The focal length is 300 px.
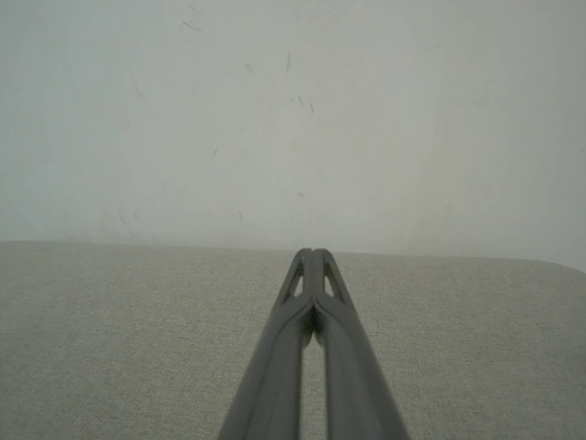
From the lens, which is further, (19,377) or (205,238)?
(205,238)

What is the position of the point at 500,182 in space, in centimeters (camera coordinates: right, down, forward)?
(37.2, -6.9, 51.8)

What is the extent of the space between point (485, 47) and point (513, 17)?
5.2 centimetres

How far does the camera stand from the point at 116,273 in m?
0.427

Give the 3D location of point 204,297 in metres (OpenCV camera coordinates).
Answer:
(-0.104, 0.091, 0.356)

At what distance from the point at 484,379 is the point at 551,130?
0.463m

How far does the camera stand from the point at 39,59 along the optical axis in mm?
581

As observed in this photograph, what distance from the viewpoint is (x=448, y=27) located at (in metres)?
0.453

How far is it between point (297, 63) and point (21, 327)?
51.1cm

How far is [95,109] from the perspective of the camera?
600 millimetres

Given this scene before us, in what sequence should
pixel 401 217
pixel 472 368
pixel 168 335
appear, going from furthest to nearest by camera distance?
pixel 401 217, pixel 168 335, pixel 472 368

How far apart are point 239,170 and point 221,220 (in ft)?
0.382

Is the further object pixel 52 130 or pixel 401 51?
pixel 52 130

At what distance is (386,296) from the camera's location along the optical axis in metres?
0.340

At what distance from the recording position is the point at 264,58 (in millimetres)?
519

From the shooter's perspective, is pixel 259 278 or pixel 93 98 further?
pixel 93 98

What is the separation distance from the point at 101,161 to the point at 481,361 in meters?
0.717

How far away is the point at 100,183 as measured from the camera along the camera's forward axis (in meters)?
0.655

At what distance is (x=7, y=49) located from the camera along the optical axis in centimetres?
58.3

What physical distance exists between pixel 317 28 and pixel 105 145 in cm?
45.2

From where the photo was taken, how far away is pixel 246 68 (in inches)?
20.87

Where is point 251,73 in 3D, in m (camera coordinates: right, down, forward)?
(-0.069, -0.245, 0.531)

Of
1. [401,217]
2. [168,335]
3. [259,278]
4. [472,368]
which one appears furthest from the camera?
[401,217]
